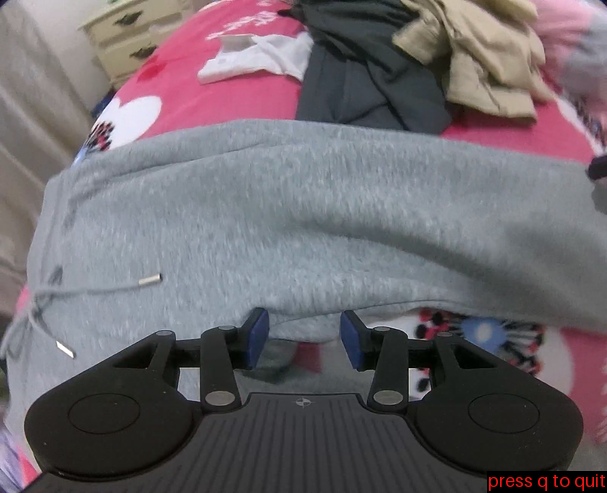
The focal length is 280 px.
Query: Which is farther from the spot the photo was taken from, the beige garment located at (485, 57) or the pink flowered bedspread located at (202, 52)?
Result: The pink flowered bedspread
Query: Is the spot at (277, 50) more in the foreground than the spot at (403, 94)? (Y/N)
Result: N
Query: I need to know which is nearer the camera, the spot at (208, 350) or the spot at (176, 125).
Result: The spot at (208, 350)
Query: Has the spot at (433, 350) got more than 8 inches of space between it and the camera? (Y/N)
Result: N
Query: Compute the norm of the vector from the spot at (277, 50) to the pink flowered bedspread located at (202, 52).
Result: 5.7 inches
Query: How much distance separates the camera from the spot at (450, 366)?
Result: 2.9 inches
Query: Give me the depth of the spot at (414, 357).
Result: 3.7 inches
